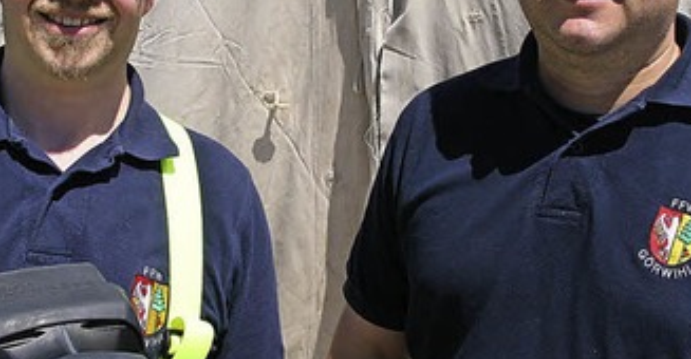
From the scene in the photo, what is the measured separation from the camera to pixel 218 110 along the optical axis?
4.26 metres

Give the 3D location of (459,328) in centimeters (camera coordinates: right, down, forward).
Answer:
(19, 25, 188)

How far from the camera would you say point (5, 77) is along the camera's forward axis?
1.85 meters

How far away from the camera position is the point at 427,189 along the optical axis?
1940 millimetres

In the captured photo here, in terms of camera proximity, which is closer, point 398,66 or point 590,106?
point 590,106

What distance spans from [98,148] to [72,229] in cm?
15

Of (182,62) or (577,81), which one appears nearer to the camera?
(577,81)

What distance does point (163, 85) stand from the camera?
4331mm

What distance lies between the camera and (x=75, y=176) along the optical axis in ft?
5.73

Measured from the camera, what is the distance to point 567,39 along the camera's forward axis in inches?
71.8

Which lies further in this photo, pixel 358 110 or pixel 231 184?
pixel 358 110

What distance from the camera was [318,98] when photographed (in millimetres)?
4064

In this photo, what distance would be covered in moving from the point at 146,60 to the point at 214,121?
387 millimetres

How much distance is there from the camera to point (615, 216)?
179 centimetres

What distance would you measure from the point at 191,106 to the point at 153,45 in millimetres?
303

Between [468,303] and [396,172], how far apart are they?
11.7 inches

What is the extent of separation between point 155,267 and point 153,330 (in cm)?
10

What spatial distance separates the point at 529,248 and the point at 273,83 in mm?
2419

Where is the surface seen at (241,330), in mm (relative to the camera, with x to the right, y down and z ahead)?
(-170, 248, 1842)

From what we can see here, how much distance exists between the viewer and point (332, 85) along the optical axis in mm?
4024

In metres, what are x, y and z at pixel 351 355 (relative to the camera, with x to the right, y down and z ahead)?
(0.01, 0.34, 2.15)
